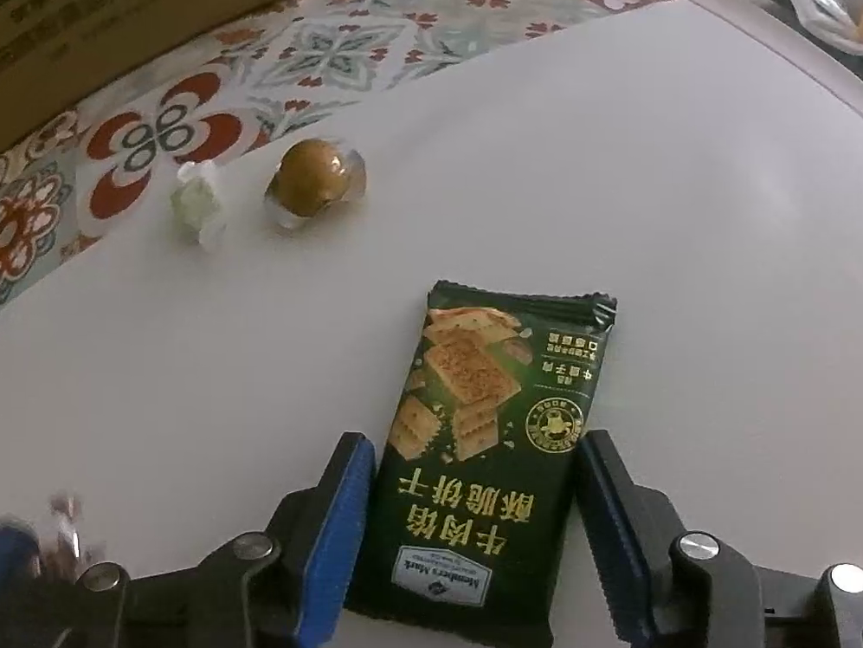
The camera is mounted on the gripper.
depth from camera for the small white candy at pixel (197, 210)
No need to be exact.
16 centimeters

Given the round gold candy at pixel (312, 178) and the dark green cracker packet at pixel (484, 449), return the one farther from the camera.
the round gold candy

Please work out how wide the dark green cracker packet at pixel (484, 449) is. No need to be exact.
4 centimeters

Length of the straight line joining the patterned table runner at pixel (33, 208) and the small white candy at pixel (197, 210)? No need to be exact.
12 centimeters

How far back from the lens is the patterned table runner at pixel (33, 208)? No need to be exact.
18 centimeters

